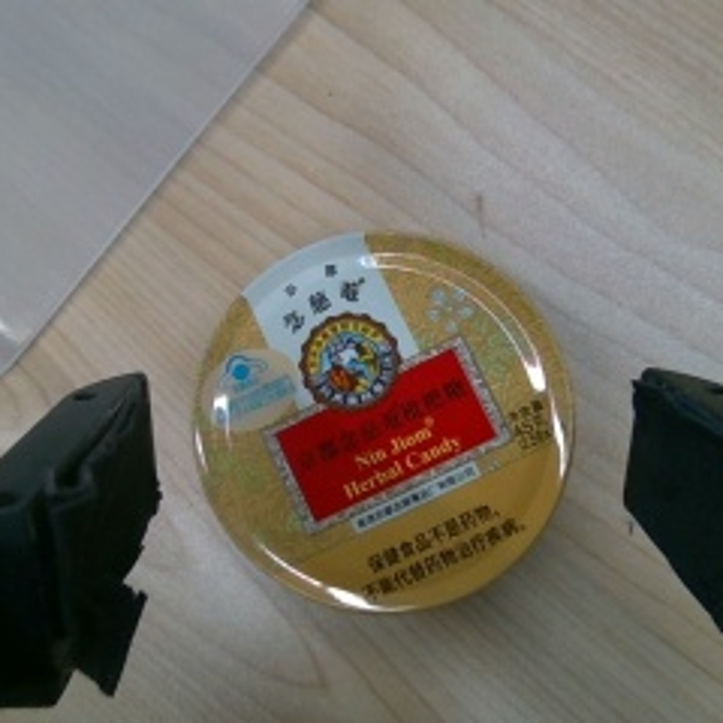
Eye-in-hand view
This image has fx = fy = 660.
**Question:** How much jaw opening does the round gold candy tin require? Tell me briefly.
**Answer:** I'd say 2.7in.

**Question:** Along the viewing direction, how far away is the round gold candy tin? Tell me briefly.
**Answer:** Roughly 4.7in from the viewpoint.

